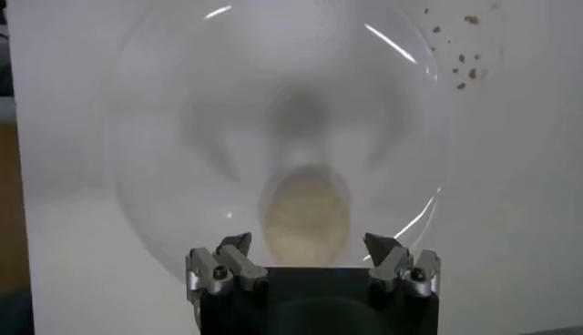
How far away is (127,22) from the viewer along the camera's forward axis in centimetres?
27.1

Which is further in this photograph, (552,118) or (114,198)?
(552,118)

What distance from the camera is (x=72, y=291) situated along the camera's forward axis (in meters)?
0.274

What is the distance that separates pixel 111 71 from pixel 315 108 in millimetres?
190

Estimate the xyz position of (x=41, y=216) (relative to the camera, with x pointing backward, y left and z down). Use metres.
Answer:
(-0.269, 0.228, 0.041)

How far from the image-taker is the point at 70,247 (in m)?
0.273

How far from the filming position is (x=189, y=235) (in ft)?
0.925

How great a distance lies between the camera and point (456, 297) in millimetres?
330

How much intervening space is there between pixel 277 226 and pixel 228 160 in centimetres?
7.8

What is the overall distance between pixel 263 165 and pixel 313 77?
97mm

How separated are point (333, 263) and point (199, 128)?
184mm

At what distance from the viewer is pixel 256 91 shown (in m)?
0.285

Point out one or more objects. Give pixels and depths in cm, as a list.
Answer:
- white plate [164, 127]: 27.4 cm

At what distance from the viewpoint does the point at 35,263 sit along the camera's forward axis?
27.0 cm

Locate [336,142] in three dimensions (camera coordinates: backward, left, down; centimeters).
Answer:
(-29.8, -4.1, -2.8)

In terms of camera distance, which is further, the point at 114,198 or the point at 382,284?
the point at 114,198

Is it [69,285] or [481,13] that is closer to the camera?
[69,285]

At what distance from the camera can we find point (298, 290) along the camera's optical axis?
14.8 centimetres
